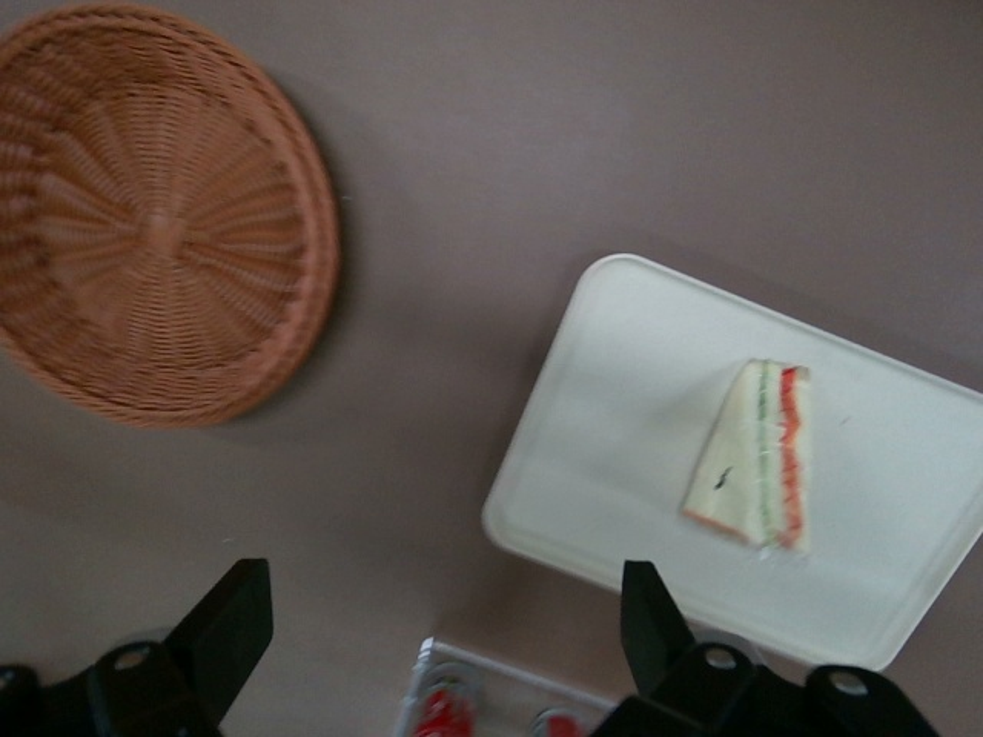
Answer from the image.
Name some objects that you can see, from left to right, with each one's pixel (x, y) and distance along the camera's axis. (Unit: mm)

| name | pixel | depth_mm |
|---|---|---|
| brown wicker basket | [169, 254] | 462 |
| red bottle | [449, 691] | 525 |
| clear plastic container | [506, 700] | 563 |
| white tray | [644, 355] | 465 |
| wrapped sandwich | [750, 484] | 439 |

